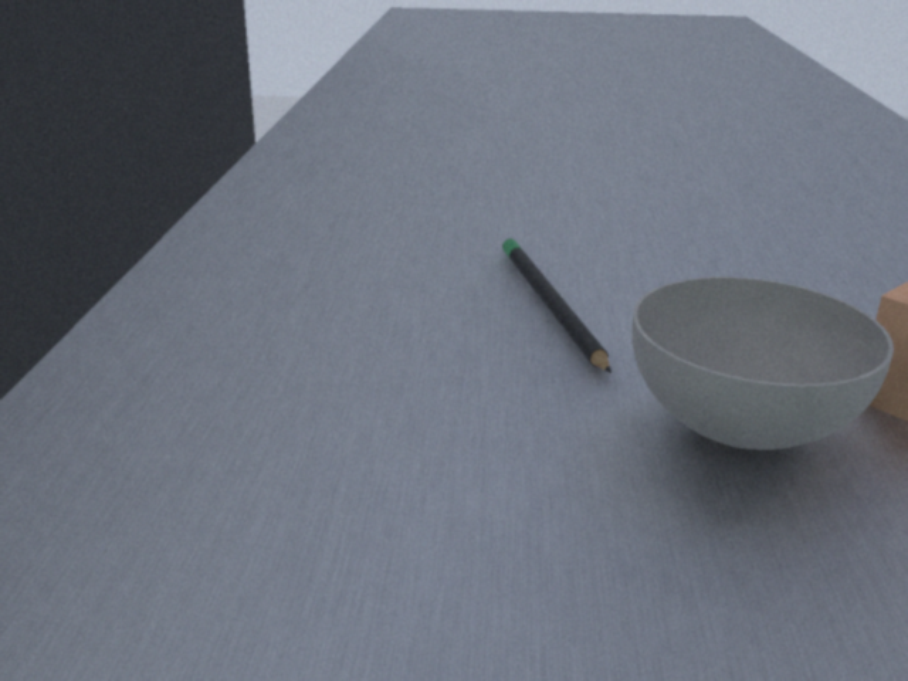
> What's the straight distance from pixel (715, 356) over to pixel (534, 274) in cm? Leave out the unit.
11.3
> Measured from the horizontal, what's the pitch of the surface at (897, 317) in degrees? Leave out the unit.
90
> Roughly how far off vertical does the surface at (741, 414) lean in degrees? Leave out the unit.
15
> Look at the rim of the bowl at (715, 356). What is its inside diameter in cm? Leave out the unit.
8.6
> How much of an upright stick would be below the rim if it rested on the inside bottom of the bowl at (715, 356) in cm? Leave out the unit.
3.5
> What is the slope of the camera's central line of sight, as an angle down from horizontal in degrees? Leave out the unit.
27
